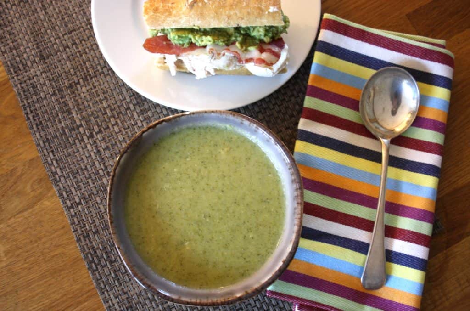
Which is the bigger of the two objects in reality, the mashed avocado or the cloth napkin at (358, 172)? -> cloth napkin
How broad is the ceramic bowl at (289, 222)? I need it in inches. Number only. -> 5.6
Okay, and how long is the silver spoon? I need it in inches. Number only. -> 7.1
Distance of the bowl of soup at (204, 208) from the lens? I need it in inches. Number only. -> 19.0
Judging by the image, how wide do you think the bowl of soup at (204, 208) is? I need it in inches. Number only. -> 5.8
